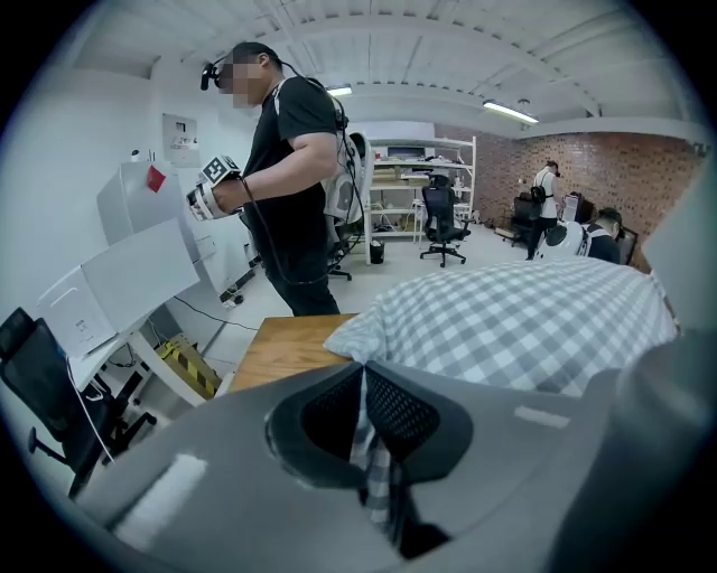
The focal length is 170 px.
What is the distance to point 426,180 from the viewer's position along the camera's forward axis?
3.023 metres

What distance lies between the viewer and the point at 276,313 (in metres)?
1.638
